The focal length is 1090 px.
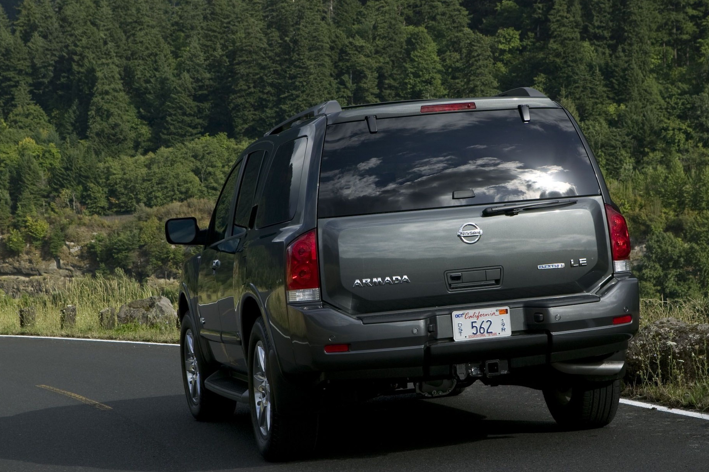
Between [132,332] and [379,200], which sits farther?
[132,332]

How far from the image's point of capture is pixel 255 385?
7.38 m

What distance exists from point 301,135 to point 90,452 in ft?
9.44

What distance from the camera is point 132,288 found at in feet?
83.1

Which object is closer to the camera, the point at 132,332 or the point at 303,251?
the point at 303,251

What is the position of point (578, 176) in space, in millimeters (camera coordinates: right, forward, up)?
(1399, 6798, 370)

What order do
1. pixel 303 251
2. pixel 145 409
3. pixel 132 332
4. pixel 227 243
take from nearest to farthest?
pixel 303 251 → pixel 227 243 → pixel 145 409 → pixel 132 332

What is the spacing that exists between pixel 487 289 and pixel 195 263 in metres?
3.51

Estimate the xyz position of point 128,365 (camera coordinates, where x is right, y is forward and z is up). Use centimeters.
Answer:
(-303, 1475, -174)

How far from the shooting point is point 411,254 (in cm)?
640

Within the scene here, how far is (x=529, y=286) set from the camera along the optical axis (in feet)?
21.4

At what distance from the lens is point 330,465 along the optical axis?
6881 millimetres

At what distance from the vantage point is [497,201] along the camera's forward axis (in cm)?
660

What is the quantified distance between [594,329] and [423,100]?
1.86 metres

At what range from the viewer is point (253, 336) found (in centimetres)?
725

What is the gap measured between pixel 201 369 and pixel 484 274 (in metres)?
3.60

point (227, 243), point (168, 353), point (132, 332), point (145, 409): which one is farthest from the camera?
point (132, 332)

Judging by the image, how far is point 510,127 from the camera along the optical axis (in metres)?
6.89

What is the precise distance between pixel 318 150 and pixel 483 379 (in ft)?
5.72

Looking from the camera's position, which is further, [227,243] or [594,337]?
[227,243]

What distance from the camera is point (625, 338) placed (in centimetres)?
679

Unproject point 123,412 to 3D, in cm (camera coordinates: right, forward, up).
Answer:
(-214, 1018, -164)

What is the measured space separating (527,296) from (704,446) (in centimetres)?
151
